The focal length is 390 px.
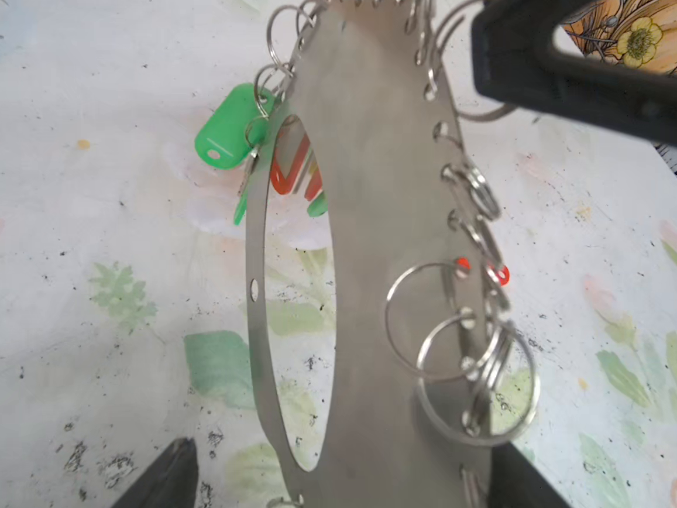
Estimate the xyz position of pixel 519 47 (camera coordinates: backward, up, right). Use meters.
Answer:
(-0.073, 0.037, 0.034)

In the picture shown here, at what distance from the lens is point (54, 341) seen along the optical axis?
16.9 centimetres

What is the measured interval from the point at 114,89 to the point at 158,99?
2.4 centimetres

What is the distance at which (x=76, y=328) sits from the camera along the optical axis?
0.174 metres

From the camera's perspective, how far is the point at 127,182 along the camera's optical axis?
0.692 ft

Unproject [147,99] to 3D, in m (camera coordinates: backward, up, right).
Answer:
(-0.238, 0.088, -0.116)

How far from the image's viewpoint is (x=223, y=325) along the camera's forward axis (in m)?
0.200

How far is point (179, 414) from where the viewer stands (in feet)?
0.578

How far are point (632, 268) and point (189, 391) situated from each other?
399 mm

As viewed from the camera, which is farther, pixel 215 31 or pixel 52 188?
pixel 215 31

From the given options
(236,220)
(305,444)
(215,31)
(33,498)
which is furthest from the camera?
(215,31)

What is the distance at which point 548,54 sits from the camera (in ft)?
0.231

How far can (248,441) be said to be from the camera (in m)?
0.183

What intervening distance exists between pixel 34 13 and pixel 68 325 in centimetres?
18.6

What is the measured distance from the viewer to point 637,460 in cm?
27.2

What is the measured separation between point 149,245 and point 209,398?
0.078 m

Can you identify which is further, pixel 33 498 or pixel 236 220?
pixel 236 220
